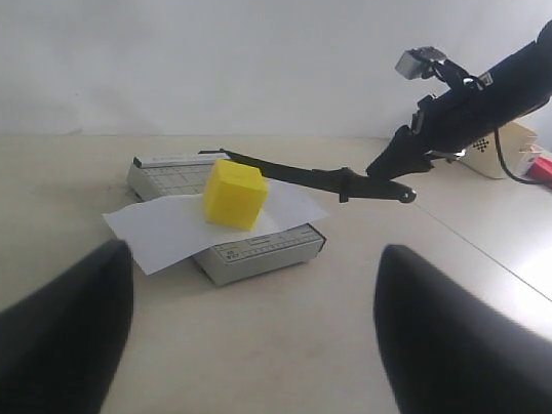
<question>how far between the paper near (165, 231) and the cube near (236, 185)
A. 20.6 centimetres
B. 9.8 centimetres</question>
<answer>B.</answer>
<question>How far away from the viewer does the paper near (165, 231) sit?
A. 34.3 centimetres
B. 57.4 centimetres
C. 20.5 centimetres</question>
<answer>B.</answer>
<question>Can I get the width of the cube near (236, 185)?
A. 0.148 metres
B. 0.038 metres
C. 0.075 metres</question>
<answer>C.</answer>
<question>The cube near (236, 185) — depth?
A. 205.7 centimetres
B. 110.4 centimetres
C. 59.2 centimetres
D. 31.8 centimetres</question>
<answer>C.</answer>
